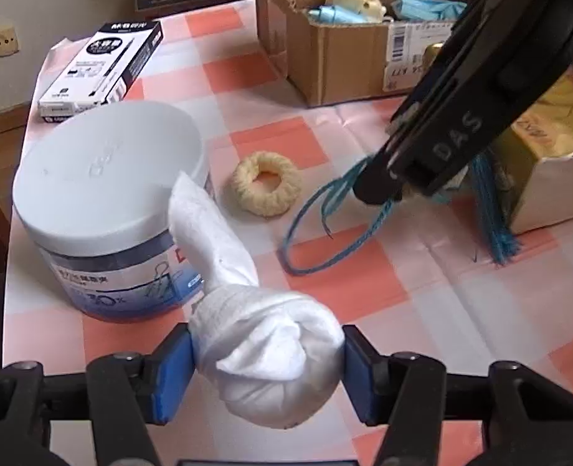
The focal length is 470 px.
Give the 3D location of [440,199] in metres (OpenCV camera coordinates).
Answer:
(0.096, -0.020, 0.278)

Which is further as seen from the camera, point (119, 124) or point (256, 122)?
point (256, 122)

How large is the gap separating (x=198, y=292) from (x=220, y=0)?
0.96m

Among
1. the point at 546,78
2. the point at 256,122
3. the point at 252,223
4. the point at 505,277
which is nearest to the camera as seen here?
the point at 546,78

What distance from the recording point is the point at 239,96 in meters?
0.36

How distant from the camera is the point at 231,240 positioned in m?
0.16

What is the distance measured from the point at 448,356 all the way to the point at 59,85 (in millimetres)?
360

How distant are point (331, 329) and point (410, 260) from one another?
0.426 feet

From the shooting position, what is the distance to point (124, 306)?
0.709 ft

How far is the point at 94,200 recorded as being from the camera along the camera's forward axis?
0.19 m

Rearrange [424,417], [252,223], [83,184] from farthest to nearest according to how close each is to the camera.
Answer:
[252,223] > [83,184] > [424,417]

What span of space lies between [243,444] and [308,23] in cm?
25.7

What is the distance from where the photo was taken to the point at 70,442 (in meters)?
0.18

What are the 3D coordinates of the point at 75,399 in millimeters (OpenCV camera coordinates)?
(-46, 37, 90)

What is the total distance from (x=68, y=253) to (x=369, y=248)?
0.16 metres

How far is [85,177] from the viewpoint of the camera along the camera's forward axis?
19.9 cm

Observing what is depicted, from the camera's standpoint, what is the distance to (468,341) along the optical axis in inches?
8.48

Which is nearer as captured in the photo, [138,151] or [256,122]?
[138,151]

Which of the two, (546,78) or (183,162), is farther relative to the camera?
(183,162)

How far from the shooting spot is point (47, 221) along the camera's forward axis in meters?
0.18

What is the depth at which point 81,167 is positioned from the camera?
204 mm

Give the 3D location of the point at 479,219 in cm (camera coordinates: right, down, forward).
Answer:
(11.7, -0.8, 26.4)

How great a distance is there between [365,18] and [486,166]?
0.15 m
